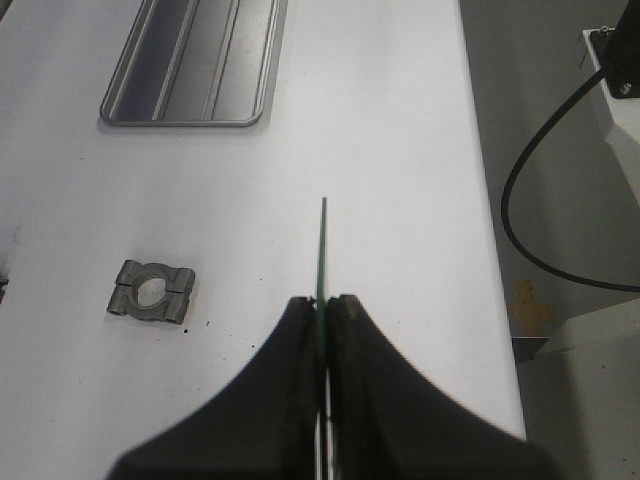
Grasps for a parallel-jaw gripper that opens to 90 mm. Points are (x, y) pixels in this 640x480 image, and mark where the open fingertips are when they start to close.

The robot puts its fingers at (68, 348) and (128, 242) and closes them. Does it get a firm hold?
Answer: No

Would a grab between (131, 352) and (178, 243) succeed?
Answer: Yes

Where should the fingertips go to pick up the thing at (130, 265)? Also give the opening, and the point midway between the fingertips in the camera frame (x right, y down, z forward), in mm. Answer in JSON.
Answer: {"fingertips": [[140, 338], [167, 254]], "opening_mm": 63, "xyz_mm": [-117, 54, 346]}

